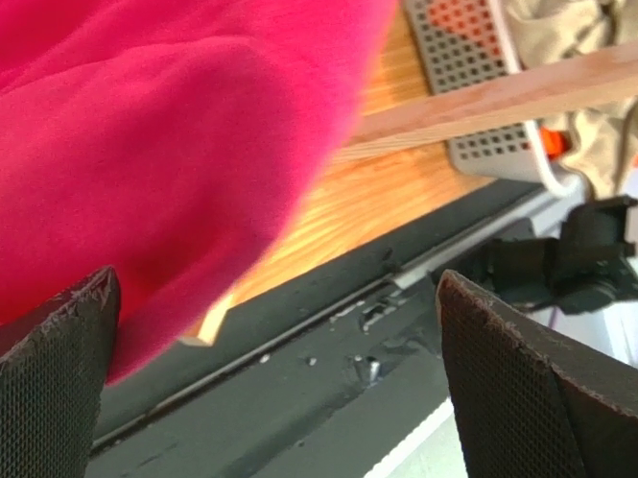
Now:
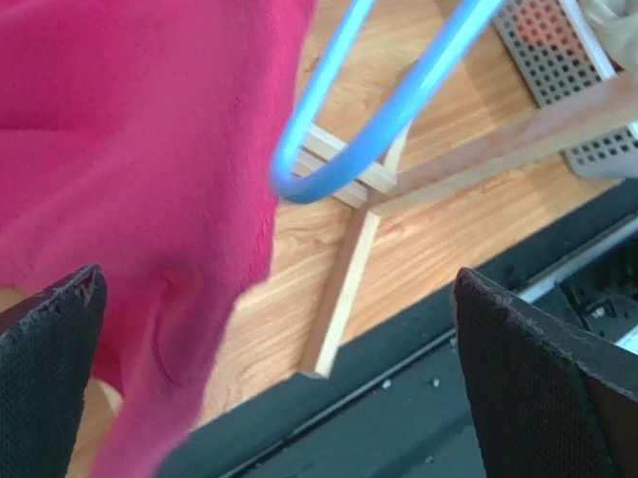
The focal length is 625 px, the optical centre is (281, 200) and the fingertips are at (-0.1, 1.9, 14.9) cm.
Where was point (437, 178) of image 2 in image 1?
[365, 138]
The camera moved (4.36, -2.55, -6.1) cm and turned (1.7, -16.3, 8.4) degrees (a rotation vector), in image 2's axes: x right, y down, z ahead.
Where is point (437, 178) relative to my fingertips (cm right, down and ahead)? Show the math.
Match in image 1: (365, 138)
Lens distortion: small
Without the rotation = (365, 138) rotated by (-1.7, 16.3, -8.4) degrees = (548, 126)
Parallax in x = 548 - 437 = 111 px
Pixels from centre = 548 - 281 = 267 px
Depth = (focal length · move right - pixels from centre · move ahead) / parallax = (625 · 4.36 - 267 · (-6.1)) / 111 = (2725 - (-1628.7)) / 111 = 4353.7 / 111 = 39.2 cm
Right of the camera = (x - centre x) · depth / focal length = (437 - 281) · 39.2 / 625 = 9.8 cm
Down from the camera = (y - centre y) · depth / focal length = (178 - 200) · 39.2 / 625 = -1.4 cm
From the fingertips = (right, down, depth) - fingertips = (9.8, -1.4, 39.2) - (-0.1, 1.9, 14.9) = (9.9, -3.3, 24.3) cm
If I closed now, would that point be between the fingertips? no
